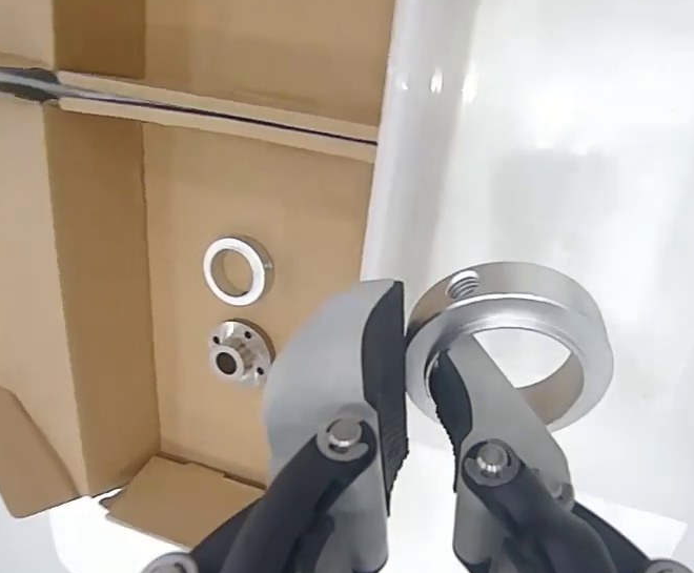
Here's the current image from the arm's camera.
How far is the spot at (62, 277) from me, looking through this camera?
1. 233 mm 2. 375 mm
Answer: 2
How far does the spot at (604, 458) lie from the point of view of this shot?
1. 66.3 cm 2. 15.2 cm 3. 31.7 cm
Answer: 3
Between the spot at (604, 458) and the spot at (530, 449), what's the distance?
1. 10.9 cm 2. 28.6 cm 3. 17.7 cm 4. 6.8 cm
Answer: 2
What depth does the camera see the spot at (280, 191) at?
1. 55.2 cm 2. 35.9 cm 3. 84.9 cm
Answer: 2
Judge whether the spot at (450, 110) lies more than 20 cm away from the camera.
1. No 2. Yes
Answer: 2
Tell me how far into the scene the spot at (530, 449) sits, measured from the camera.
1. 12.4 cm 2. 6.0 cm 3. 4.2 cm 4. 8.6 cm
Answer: 4
